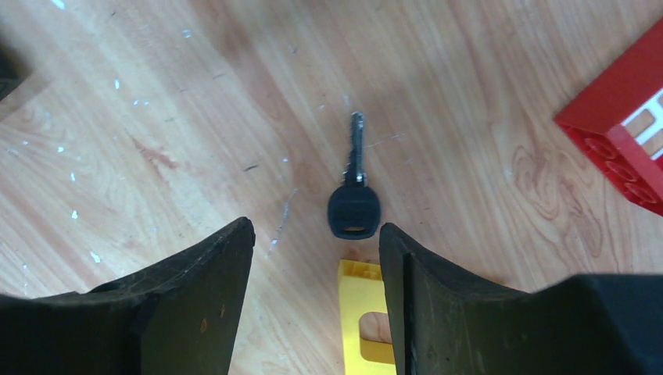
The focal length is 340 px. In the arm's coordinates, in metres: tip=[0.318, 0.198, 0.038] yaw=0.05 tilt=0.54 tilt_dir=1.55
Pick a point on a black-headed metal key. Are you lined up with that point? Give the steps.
Black-headed metal key: pixel (353, 207)
Going straight down, the gripper lands at: (315, 205)
Gap right in the image ≈ 0.019 m
Gap up in the image ≈ 0.001 m
Image right, in the arm's axes = (cos(yaw), sin(yaw)) = (cos(0.05), sin(0.05)) = (0.999, 0.050)
Image up, in the arm's axes = (-sin(yaw), cos(yaw)) = (-0.050, 0.999)
Move = gap right × image right + gap up × image up = 0.019 × (0.999, 0.050) + 0.001 × (-0.050, 0.999) = (0.019, 0.002) m
Goal = tip + move = (0.318, 0.198) + (0.019, 0.002) = (0.337, 0.200) m
Distance to move = √(0.019² + 0.002²) = 0.019 m
Lined up (within 0.02 m)? 0.019 < 0.02, so yes
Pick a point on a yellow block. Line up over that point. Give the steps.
Yellow block: pixel (369, 355)
Going straight down, the gripper lands at: (315, 205)
Gap right in the image ≈ 0.030 m
Gap up in the image ≈ -0.090 m
Image right, in the arm's axes = (cos(yaw), sin(yaw)) = (cos(0.05), sin(0.05)) = (0.999, 0.050)
Image up, in the arm's axes = (-sin(yaw), cos(yaw)) = (-0.050, 0.999)
Move = gap right × image right + gap up × image up = 0.030 × (0.999, 0.050) + (-0.090) × (-0.050, 0.999) = (0.034, -0.088) m
Goal = tip + move = (0.318, 0.198) + (0.034, -0.088) = (0.352, 0.110) m
Distance to move = √(0.034² + (-0.088)²) = 0.094 m
Lined up already (within 0.02 m)? 0.094 ≥ 0.02, so no
